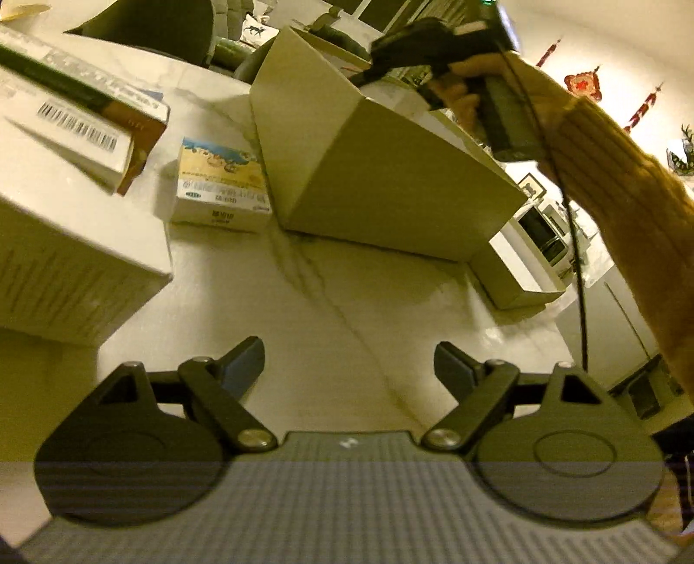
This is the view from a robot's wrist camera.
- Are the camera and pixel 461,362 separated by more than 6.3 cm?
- yes
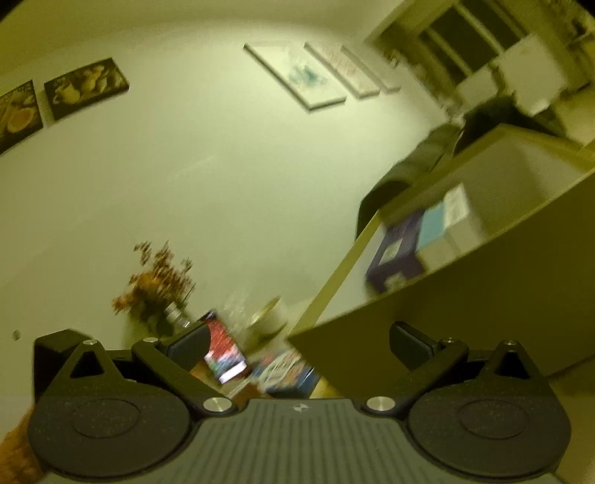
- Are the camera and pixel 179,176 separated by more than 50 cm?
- yes
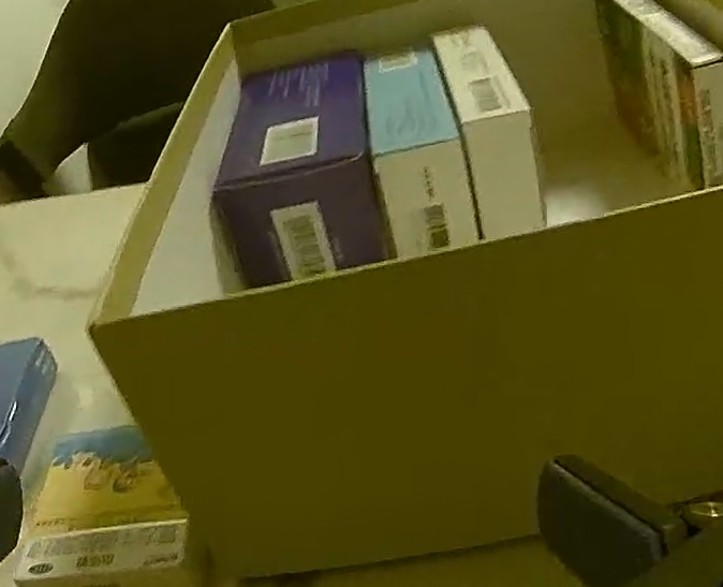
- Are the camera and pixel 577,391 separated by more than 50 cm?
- no
